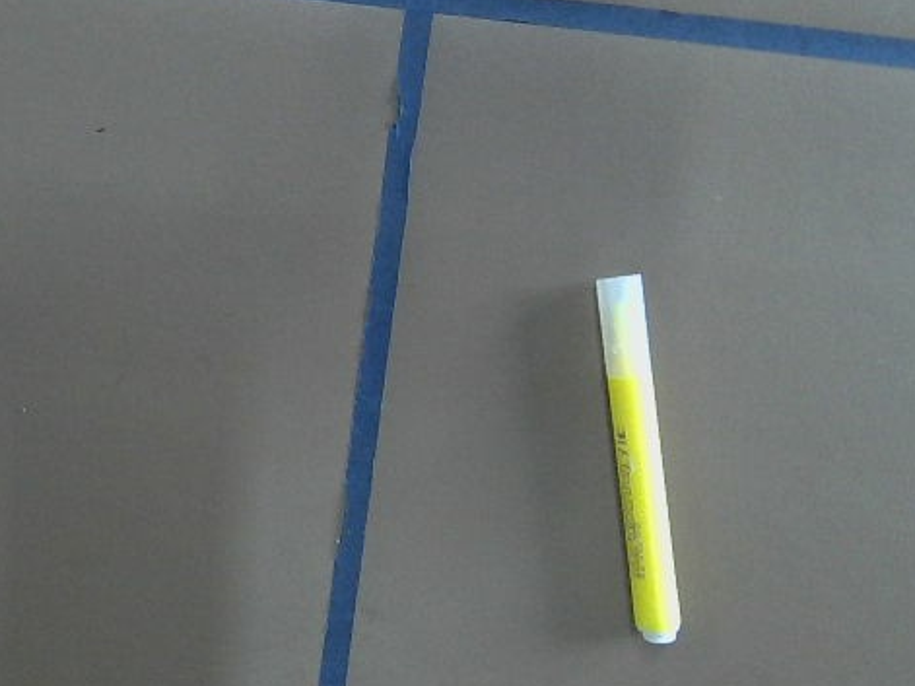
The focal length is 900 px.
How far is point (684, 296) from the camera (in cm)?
32.7
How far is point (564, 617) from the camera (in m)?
0.334
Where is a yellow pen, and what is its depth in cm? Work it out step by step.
Location: (620, 296)
Edges: (617, 276), (659, 641)
Size in pixels = √((659 - 617)² + (641 - 276)²) = 367 px
Actual size ≈ 13.4 cm
Distance from the camera = focal length · actual size / size in pixels = 900 · 13.4 / 367 = 32.9 cm
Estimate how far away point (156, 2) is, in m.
0.325
